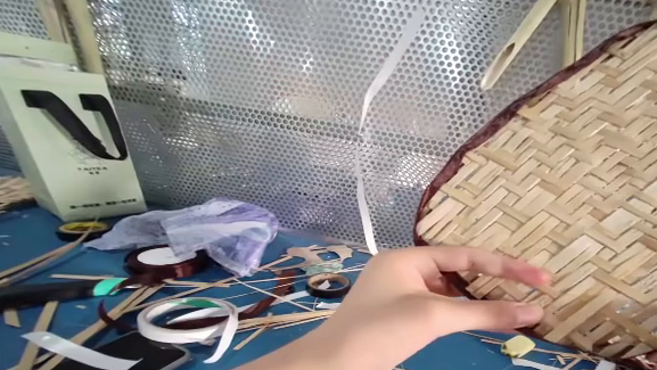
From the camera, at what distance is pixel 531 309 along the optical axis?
0.141 m

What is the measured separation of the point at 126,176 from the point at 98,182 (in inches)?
1.69

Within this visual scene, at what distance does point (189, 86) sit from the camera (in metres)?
3.232

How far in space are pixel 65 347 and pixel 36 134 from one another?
16.95 inches

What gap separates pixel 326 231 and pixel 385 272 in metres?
0.559

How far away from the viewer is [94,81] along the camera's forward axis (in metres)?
0.699

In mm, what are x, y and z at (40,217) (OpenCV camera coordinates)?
(-491, 93, 787)

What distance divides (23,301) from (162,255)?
0.151 meters

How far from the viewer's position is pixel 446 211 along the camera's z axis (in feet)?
0.641

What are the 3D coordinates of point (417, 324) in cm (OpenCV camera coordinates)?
(3.4, 7.3, 12.9)

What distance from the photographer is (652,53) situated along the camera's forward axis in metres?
0.180

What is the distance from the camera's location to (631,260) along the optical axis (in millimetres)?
135

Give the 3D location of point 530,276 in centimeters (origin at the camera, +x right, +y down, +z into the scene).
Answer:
(9.3, 5.4, 14.6)

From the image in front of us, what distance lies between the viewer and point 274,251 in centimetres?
64.3

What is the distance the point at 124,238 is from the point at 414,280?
59.1 centimetres

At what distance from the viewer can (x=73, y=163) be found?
28.02 inches

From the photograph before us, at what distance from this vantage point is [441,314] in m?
0.130
